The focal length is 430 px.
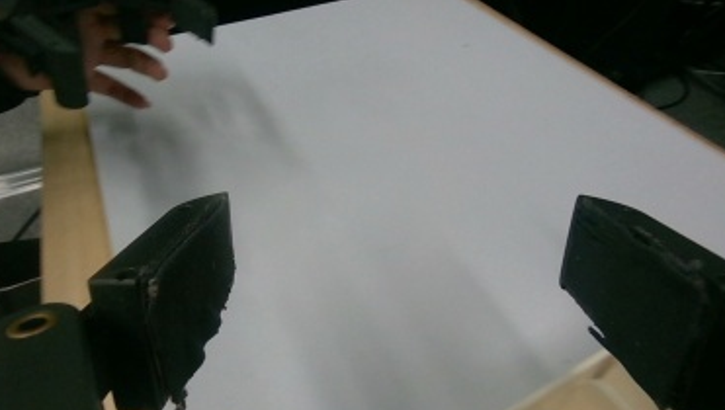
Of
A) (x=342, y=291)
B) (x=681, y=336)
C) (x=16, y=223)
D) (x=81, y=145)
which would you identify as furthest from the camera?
(x=16, y=223)

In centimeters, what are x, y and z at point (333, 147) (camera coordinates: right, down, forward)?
(-2.7, -5.2, 38.3)

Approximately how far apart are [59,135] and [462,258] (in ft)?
1.322

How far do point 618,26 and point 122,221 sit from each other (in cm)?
153.0

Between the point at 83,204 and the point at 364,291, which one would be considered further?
the point at 83,204

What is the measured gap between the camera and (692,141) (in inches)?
15.70

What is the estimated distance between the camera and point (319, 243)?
31.2 centimetres

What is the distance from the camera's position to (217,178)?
1.159 ft

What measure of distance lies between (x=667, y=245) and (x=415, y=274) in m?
0.230

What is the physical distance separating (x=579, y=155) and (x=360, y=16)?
0.332 m

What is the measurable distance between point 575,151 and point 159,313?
39.8 centimetres

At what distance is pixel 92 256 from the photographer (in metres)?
0.321

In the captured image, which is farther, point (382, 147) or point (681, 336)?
point (382, 147)

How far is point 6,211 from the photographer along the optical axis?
114.2 centimetres

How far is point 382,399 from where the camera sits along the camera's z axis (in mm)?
240

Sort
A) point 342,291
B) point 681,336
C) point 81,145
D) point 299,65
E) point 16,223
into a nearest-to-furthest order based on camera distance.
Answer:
point 681,336
point 342,291
point 81,145
point 299,65
point 16,223

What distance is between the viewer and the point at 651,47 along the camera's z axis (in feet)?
4.687

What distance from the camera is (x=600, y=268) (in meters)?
0.082

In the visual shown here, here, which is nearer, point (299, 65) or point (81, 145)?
point (81, 145)

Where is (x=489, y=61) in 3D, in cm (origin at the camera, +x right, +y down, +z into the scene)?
(14.5, -16.5, 48.7)

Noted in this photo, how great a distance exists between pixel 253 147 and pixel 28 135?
1375mm

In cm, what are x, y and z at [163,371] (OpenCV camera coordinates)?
(-3.0, 2.5, 6.4)

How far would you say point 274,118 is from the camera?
0.410 metres
